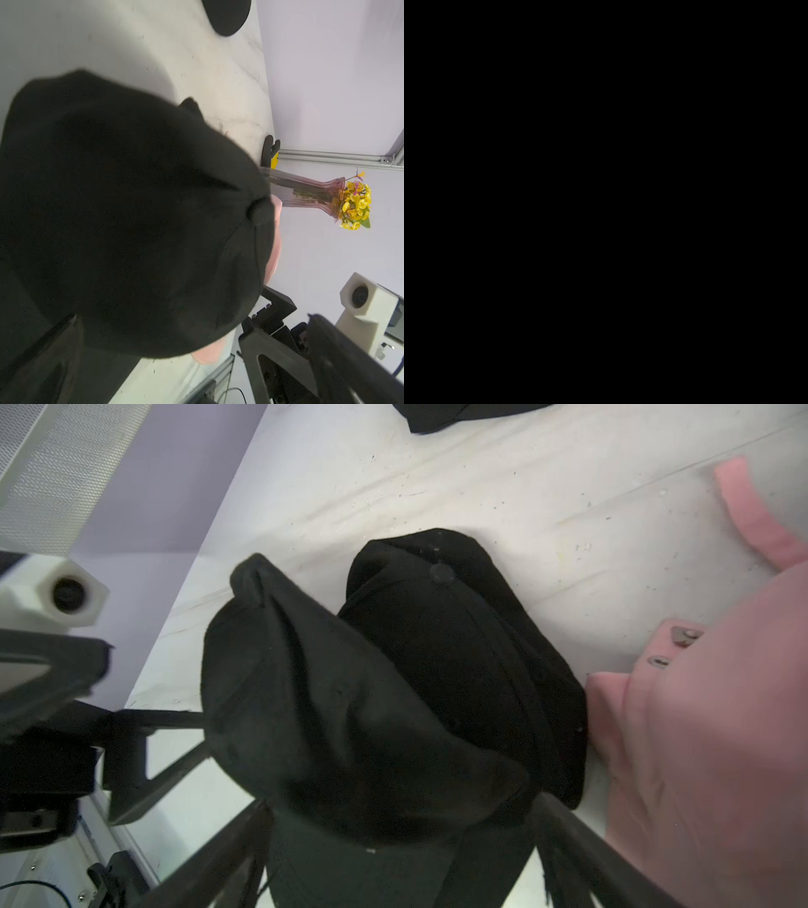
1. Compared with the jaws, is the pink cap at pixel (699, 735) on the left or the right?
right
